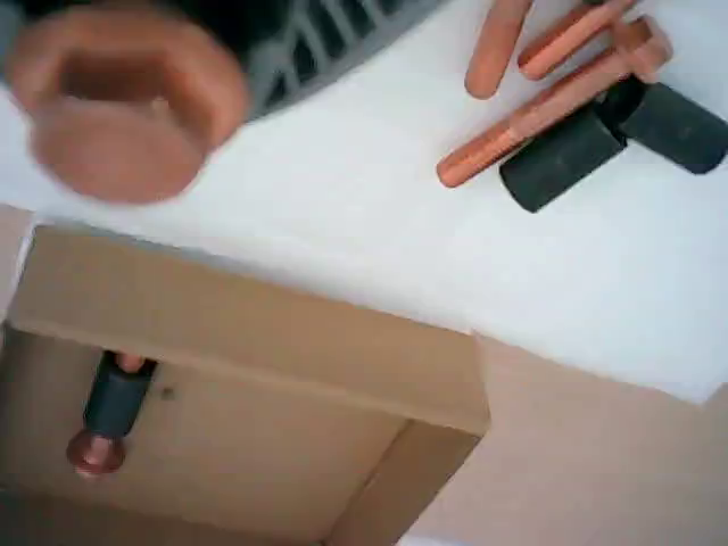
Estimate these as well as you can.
Q: What's the distance to the point at column 245, row 529 from the camera position? Use cm. Use a full sentence.
A: The camera depth at the point at column 245, row 529 is 25.2 centimeters.
